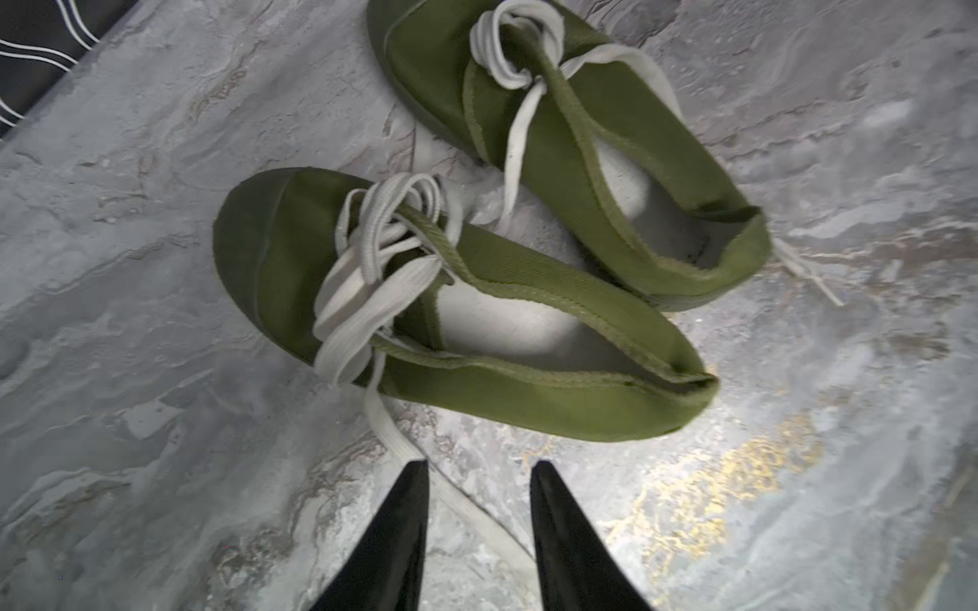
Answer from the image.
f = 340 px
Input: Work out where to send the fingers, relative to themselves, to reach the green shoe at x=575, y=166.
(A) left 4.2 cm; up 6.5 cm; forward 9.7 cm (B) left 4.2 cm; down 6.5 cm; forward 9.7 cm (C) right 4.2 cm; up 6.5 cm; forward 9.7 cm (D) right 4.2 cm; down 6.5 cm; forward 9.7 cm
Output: C
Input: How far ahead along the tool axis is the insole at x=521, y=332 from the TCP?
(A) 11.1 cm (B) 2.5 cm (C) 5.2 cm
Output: A
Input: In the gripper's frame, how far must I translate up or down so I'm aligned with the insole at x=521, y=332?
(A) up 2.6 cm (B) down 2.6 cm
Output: B
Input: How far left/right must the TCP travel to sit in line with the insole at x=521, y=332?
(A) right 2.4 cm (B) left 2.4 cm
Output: A
